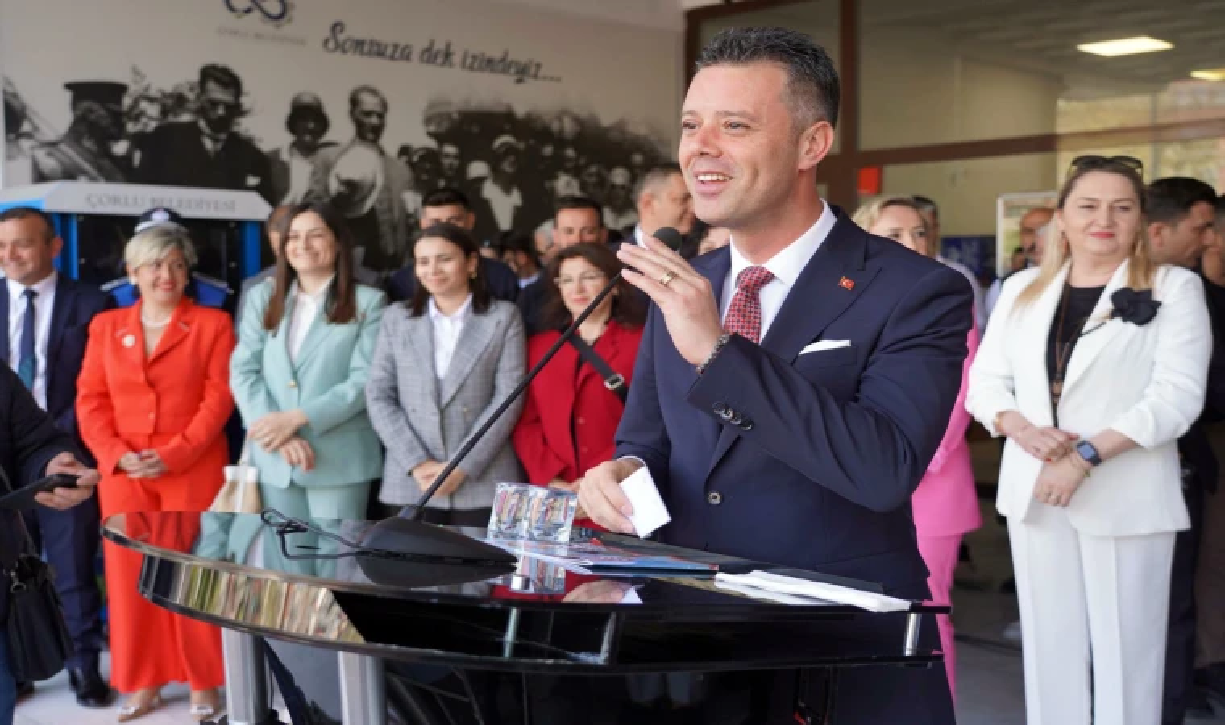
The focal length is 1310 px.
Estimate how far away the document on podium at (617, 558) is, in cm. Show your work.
Opposite edges: (503, 550), (718, 567)
Real span ≈ 27.4 cm
Apparent span = √((718 − 503)² + (567 − 550)²) = 216 px
Depth = focal length × real span / apparent span = 1310 × 27.4 / 216 = 166.2 cm
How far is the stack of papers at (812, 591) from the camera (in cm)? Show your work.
Opposite edges: (715, 575), (911, 605)
Real span ≈ 22.1 cm
Apparent span = √((911 − 715)² + (605 − 575)²) = 198 px
Depth = focal length × real span / apparent span = 1310 × 22.1 / 198 = 146.2 cm
